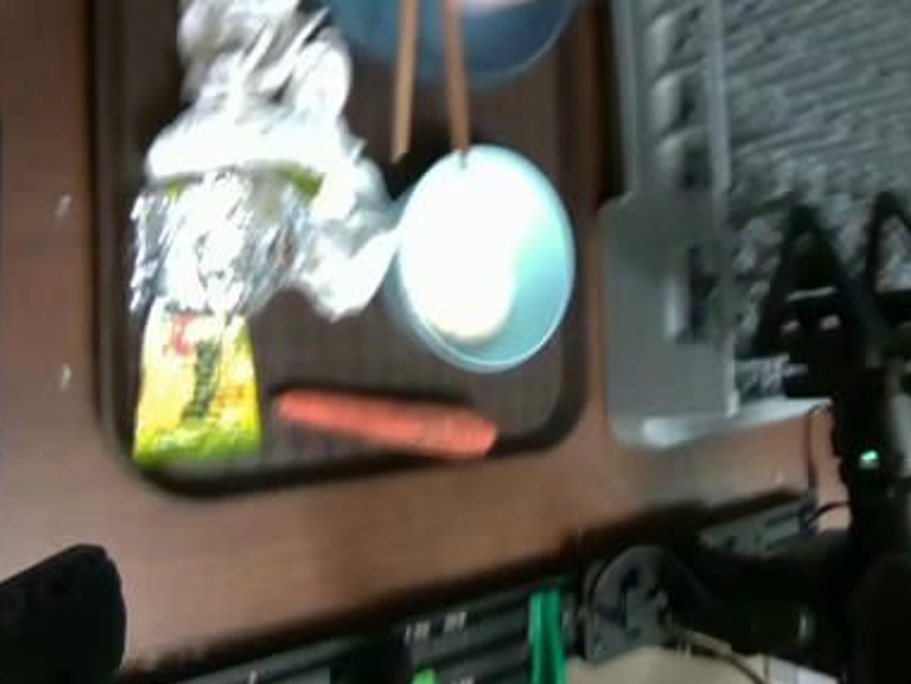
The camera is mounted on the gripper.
Tell me if the tool tip is pointed at the bowl at x=479, y=206 with no more than 31mm of miss. Yes or no?
No
Give the distance from the end effector fingertips to the carrot. No need to be exact.
I'd put it at 333mm.
How far in the gripper's pointing direction does the bowl at x=479, y=206 lie beyond the fingertips? No need to be exact.
Close to 369mm.
